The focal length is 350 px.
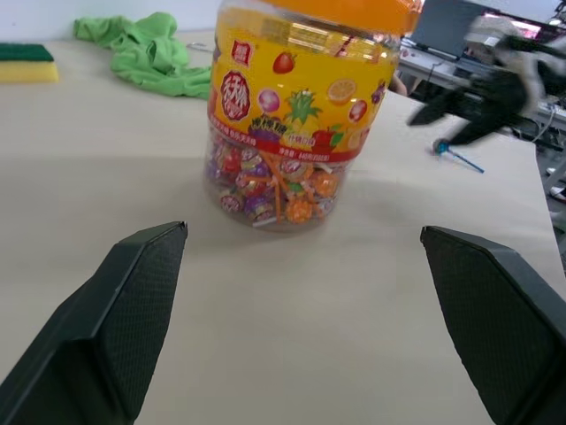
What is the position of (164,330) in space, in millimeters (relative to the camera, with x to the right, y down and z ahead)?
(-28, 28, 83)

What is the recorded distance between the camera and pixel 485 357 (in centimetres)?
7.2

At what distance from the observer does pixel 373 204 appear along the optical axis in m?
0.371

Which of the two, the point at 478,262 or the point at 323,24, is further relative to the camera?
the point at 323,24

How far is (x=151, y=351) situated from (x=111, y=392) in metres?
0.014

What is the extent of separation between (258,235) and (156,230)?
7.87 inches

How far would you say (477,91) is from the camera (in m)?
0.352

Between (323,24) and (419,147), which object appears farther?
(419,147)

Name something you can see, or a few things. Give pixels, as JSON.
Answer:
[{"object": "blue lollipop", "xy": [442, 147]}]

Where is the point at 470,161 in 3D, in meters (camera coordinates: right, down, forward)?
(0.294, -0.082, 0.544)

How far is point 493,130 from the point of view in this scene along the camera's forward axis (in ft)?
1.148

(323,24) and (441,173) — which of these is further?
(441,173)

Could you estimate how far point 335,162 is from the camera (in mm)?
255

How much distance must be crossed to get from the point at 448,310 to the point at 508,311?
2.1 centimetres

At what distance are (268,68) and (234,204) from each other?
122 millimetres

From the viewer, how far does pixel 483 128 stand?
0.353 meters

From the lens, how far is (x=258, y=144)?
0.254 metres

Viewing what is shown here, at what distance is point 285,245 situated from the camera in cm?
28.7
